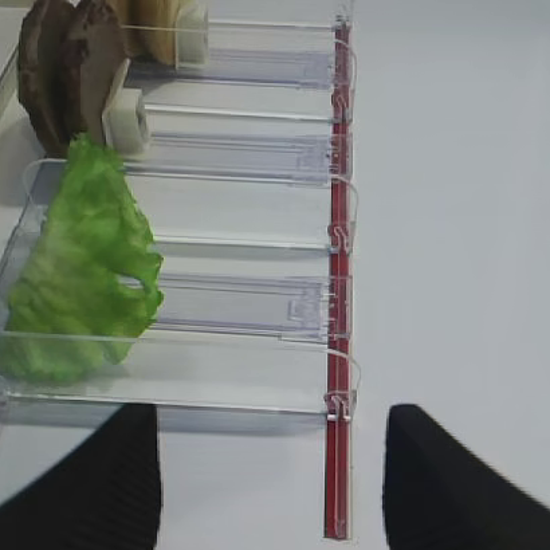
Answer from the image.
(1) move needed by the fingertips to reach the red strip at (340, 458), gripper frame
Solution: 3.0 cm right, 10.8 cm down, 14.7 cm forward.
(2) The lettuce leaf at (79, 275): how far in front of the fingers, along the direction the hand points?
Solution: 17.2 cm.
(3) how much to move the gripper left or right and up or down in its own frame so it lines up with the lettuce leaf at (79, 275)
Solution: 8.6 cm left, 2.8 cm down.
